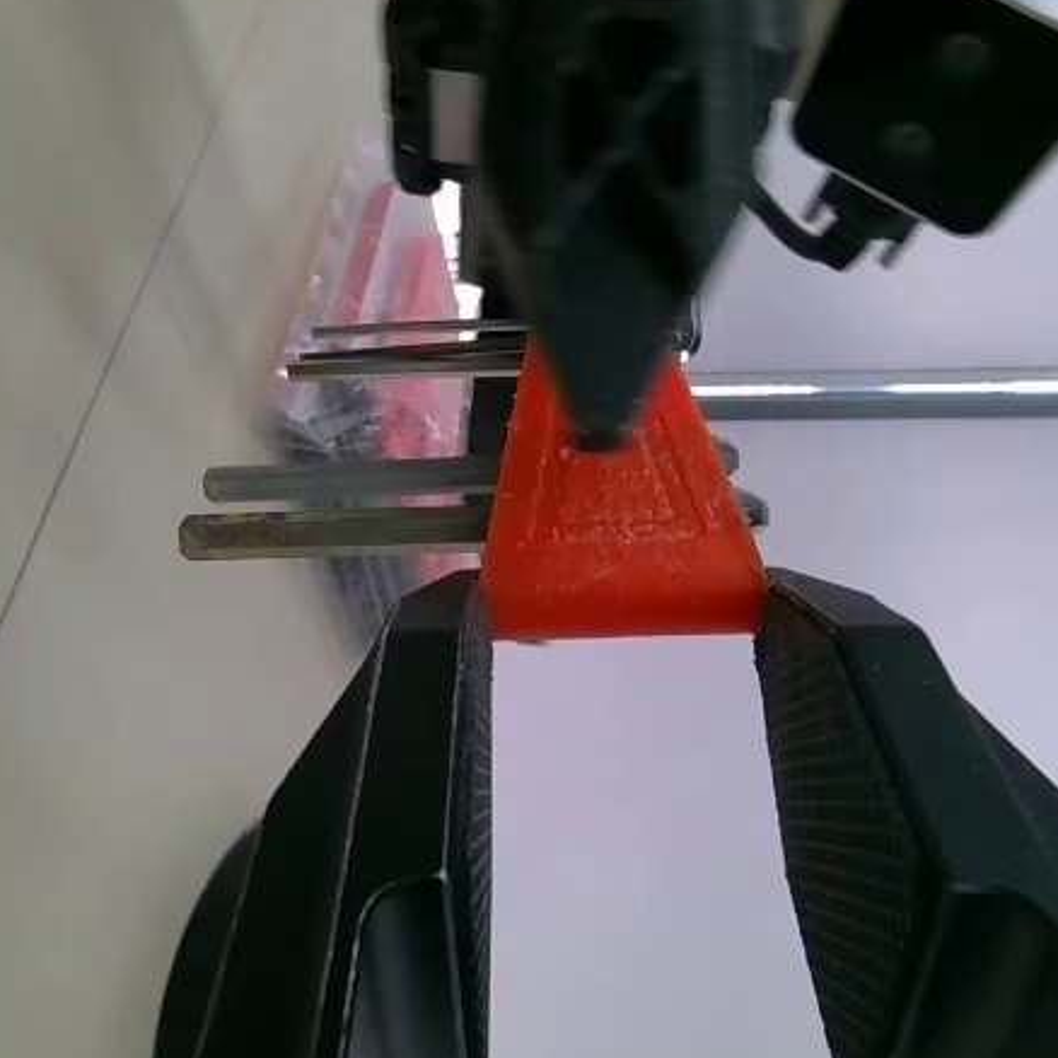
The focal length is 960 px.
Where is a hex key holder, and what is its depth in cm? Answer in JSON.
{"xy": [621, 530], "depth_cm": 9.9}
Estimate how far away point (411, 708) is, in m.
0.072
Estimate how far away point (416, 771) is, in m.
0.067
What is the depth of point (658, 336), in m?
0.098
